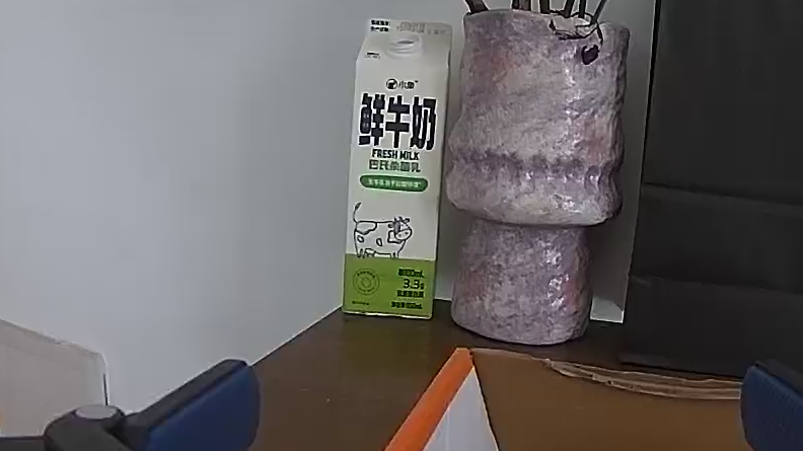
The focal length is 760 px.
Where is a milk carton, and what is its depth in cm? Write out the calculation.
Position in the image: (397, 171)
Edge pixels: (385, 315), (406, 22)
Apparent size = √((406 - 385)² + (315 - 22)²) = 294 px
Actual size ≈ 23.1 cm
Distance from the camera = focal length × actual size / apparent size = 760 × 23.1 / 294 = 59.7 cm
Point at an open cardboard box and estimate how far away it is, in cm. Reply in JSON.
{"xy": [610, 440], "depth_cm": 32.6}
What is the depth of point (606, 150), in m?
0.54
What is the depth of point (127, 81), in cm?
72.7
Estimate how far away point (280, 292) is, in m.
0.71
